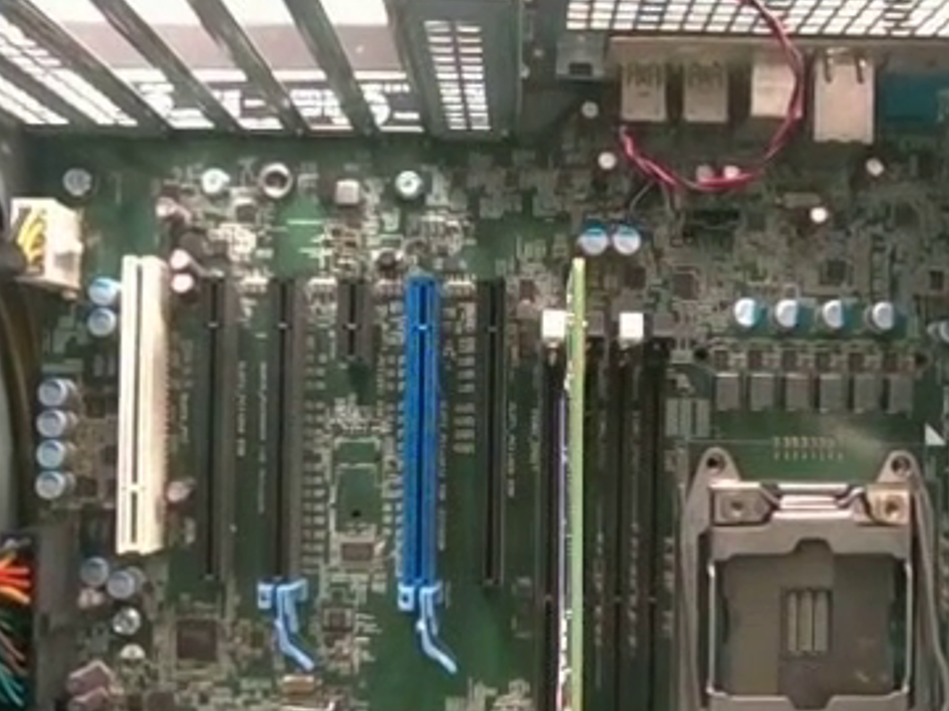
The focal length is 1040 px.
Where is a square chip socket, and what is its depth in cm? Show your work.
Pixel: (807, 659)
Edges: (678, 620), (934, 620)
Span in the image = 934 - 678 = 256 px
Real span ~ 7.8 cm
Distance = focal length * real span / span in the image = 1040 * 7.8 / 256 = 31.7 cm
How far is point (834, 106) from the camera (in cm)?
28.8
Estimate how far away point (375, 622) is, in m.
0.313
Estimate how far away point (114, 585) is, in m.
0.306
